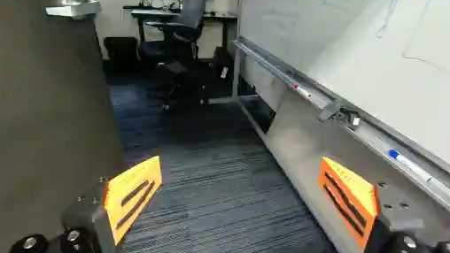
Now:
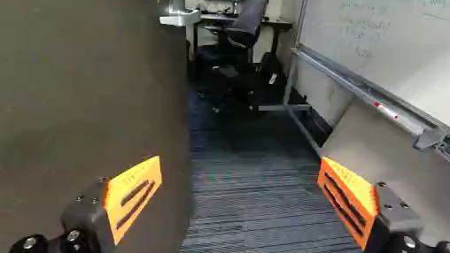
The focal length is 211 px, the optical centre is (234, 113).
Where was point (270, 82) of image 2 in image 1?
[222, 76]
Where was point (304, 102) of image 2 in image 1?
[253, 92]
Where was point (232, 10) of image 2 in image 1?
[178, 5]
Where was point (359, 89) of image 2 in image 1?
[283, 74]
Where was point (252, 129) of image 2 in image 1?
[203, 122]
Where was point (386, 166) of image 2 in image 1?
[314, 142]
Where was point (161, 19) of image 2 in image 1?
[48, 10]
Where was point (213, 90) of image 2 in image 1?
[163, 87]
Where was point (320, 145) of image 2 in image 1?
[265, 131]
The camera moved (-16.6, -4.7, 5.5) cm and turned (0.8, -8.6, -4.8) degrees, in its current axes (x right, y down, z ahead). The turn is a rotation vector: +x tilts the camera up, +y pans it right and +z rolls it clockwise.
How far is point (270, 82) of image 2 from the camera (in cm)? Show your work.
Same point in image 1: (222, 76)
Lens distortion: small
With the camera's turn undone = (222, 76) rotated by (-0.8, 8.6, 4.8) degrees = (257, 79)
Disparity in x = 257 − 270 = -13 px
Pixels from centre = 257 − 234 = 23 px
Depth = (focal length × move right − pixels from centre × move ahead) ÷ disparity = (211 × (-16.6) − 23 × 5.5) ÷ (-13) = (-3502.6 − 126.5) ÷ (-13) = -3629.1 ÷ (-13) = 279.2 cm
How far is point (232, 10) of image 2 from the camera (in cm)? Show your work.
Same point in image 1: (178, 5)
Lens distortion: small
With the camera's turn undone = (178, 5) rotated by (-0.8, 8.6, 4.8) degrees = (220, 8)
Disparity in x = 220 − 232 = -12 px
Pixels from centre = 220 − 234 = -14 px
Depth = (focal length × move right − pixels from centre × move ahead) ÷ disparity = (211 × (-16.6) − (-14) × 5.5) ÷ (-12) = (-3502.6 − (-77)) ÷ (-12) = -3425.6 ÷ (-12) = 285.5 cm
